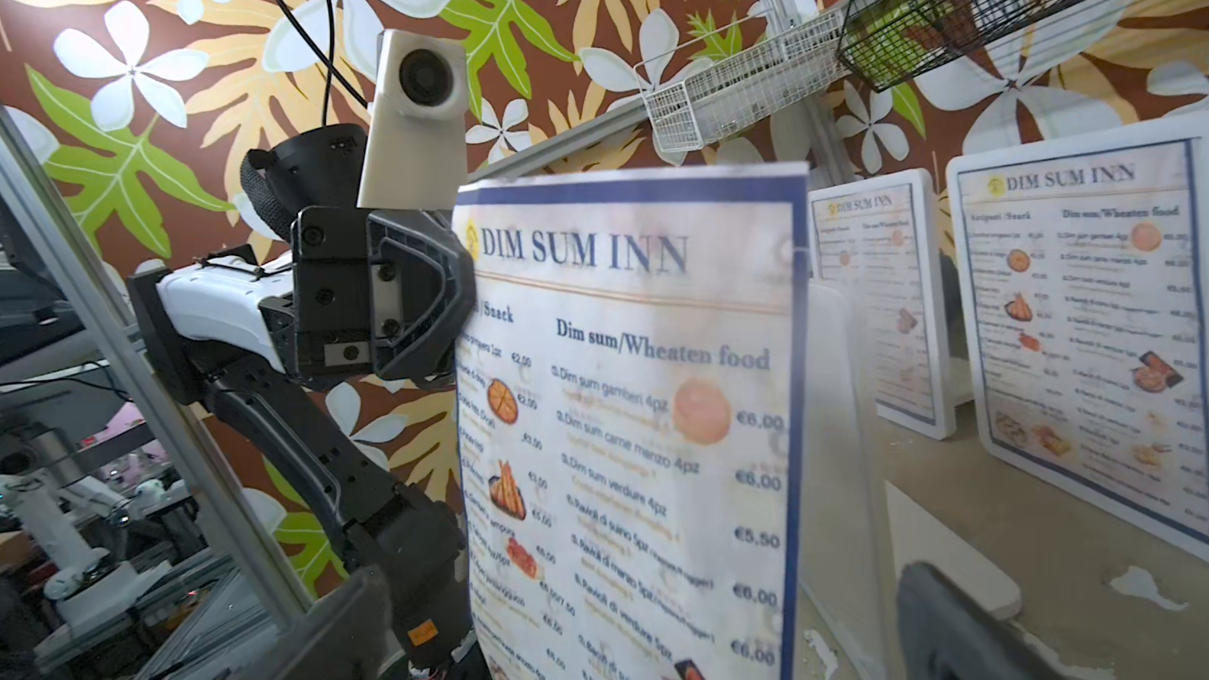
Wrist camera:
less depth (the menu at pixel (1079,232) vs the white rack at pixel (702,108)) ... The menu.
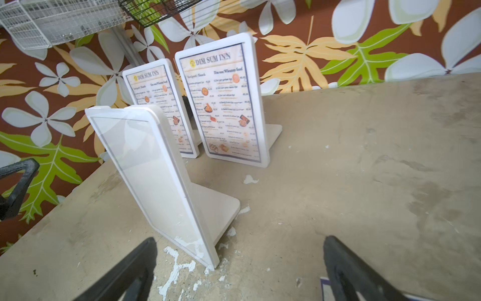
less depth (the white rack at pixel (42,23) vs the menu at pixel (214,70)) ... The menu.
